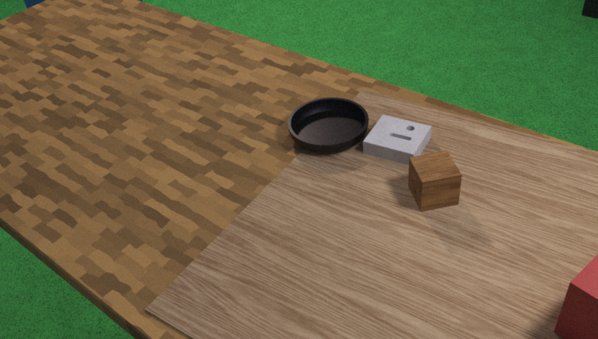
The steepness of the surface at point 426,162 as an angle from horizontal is 0°.
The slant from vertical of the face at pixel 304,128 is 90°.
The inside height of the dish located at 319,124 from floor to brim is 1.7 centimetres.
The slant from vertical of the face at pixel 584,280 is 90°.
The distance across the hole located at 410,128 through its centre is 1.1 centimetres.
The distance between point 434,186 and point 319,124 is 21.0 centimetres.
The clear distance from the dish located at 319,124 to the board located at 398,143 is 0.6 centimetres.
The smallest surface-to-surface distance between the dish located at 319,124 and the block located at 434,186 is 9.1 centimetres.
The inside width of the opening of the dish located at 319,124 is 9.8 centimetres.
